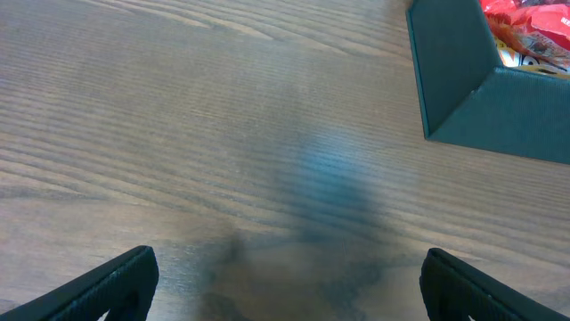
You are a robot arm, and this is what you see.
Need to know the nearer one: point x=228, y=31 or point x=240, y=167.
Point x=240, y=167
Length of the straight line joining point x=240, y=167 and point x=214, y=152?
2.2 centimeters
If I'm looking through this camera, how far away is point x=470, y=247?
19.8 centimeters
